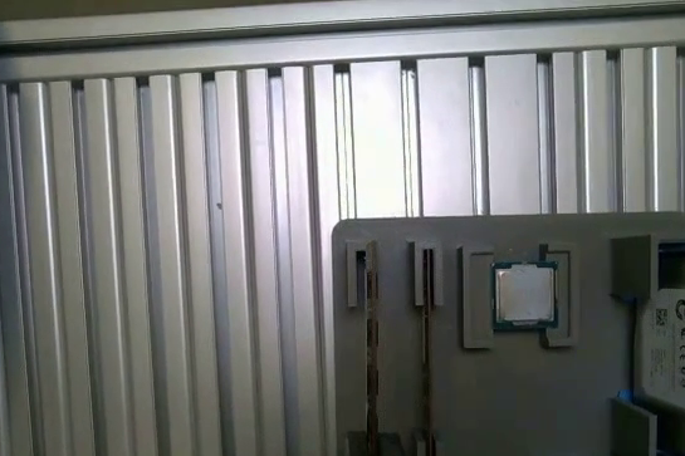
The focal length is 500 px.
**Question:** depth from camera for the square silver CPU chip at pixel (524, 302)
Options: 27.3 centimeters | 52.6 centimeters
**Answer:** 27.3 centimeters

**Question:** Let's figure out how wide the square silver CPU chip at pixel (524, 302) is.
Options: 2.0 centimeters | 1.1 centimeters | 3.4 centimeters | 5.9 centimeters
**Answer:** 3.4 centimeters

